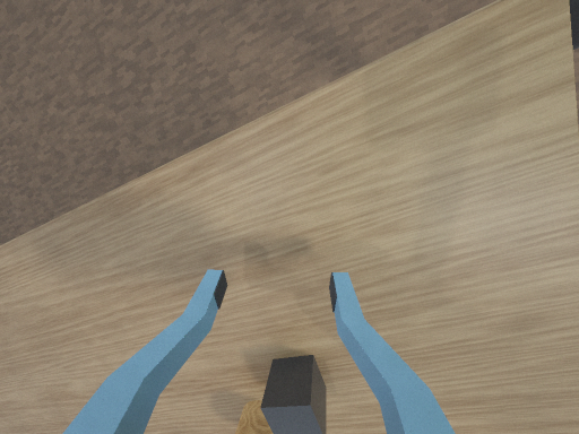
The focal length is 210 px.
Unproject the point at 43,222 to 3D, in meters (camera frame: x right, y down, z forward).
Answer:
(-1.582, 0.033, 1.354)

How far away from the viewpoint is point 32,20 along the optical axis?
39.07 inches

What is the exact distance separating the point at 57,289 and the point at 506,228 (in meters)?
0.371

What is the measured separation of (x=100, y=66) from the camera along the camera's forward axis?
1004 mm

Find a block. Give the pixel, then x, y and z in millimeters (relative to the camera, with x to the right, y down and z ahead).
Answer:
[295, 397], at (4, 129, 150)

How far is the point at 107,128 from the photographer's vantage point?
109.1cm

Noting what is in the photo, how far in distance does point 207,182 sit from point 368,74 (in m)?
0.118

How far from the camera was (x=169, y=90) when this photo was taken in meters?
0.986

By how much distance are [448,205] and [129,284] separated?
0.255m

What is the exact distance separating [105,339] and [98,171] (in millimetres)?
1353

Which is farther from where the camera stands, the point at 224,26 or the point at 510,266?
the point at 224,26

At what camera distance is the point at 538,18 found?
97 millimetres

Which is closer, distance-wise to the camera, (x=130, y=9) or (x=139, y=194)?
(x=139, y=194)

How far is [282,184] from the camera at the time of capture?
139mm

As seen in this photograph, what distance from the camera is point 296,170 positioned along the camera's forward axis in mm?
135

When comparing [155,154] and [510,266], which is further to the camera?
[155,154]

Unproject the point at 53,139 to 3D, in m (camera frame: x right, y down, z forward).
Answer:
(-1.302, -0.428, 1.163)

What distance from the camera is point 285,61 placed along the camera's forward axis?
2.871ft
